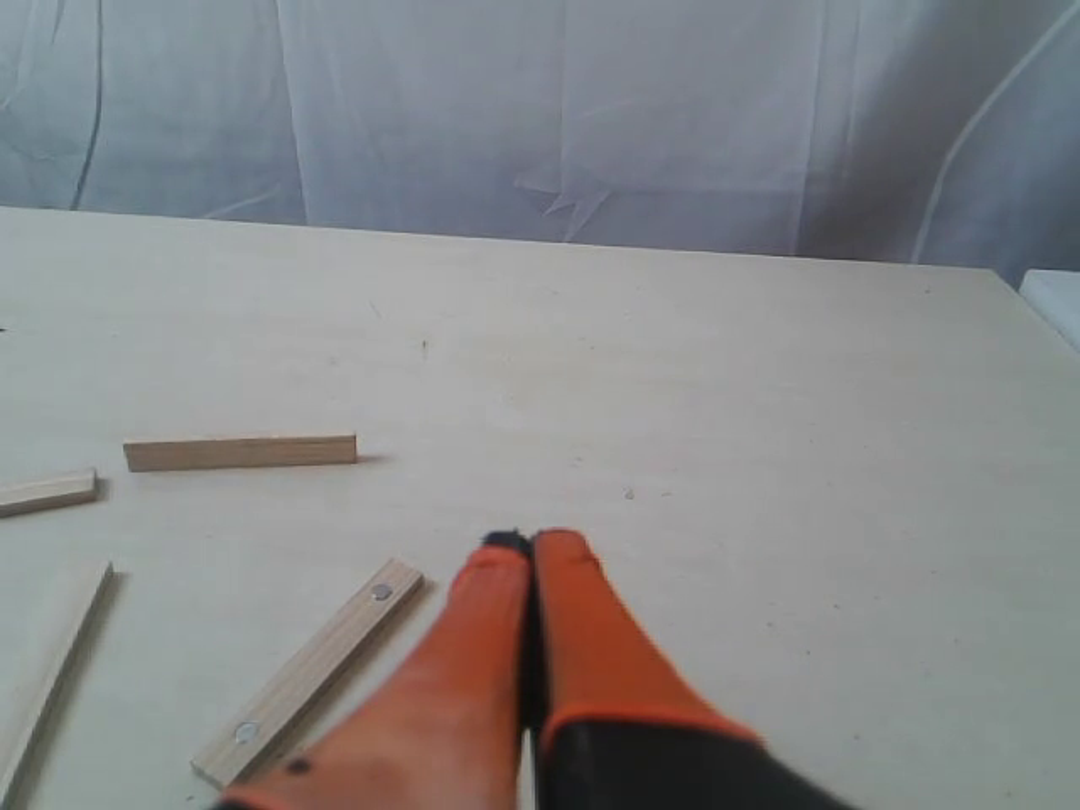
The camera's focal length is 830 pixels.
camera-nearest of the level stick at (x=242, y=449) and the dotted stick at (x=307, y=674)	The dotted stick
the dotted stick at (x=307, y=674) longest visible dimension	110 millimeters
